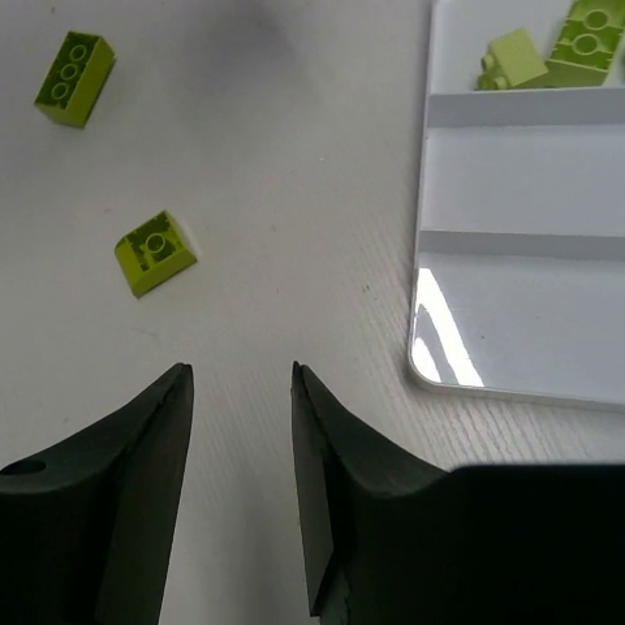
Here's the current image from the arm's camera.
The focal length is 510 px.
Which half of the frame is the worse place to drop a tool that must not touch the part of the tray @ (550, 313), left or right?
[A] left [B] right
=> B
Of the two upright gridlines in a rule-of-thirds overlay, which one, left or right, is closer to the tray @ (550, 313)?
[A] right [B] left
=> A
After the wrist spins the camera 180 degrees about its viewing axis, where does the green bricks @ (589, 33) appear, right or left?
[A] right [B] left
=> B
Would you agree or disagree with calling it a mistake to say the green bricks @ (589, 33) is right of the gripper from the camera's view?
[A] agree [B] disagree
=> B
